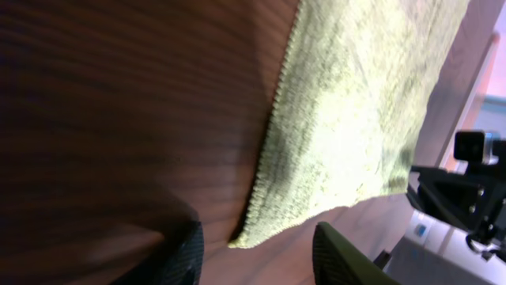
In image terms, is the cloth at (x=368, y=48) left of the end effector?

No

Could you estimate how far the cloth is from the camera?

Estimated at 14.9 cm.

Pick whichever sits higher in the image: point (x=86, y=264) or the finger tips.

In the image, the finger tips appear higher than point (x=86, y=264).

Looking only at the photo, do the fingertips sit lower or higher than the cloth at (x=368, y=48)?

The fingertips are lower in the photo.

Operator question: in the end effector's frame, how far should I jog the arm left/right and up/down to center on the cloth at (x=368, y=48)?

Go 6.7 cm to the right and 5.6 cm up.

